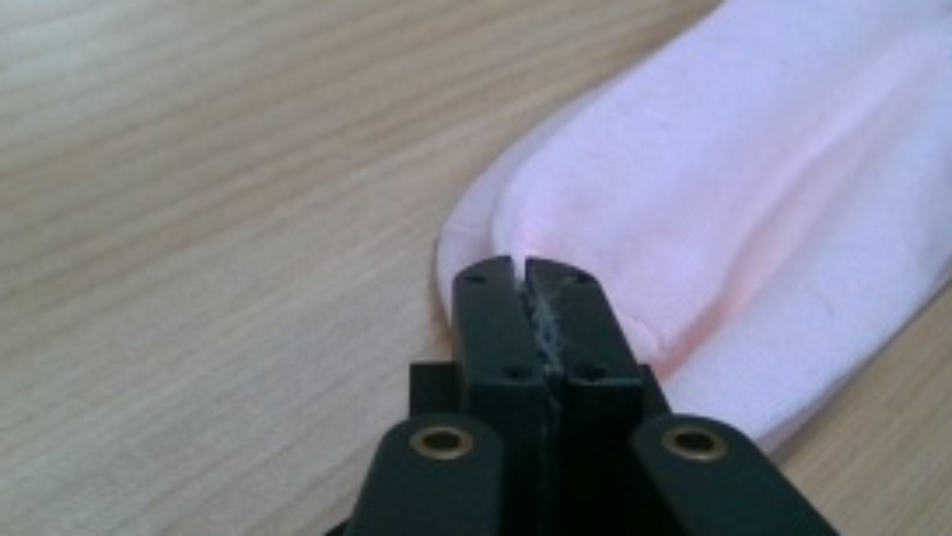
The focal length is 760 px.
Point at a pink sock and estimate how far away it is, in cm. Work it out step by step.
Position in the image: (873, 117)
Edges: (679, 40), (904, 318)
Span in the image = √((904 - 679)² + (318 - 40)²) = 358 px
True span ≈ 7.2 cm
Distance = focal length · true span / span in the image = 760 · 7.2 / 358 = 15.3 cm
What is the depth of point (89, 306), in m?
0.114
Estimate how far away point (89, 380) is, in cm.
10.9
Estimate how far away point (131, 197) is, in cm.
12.4
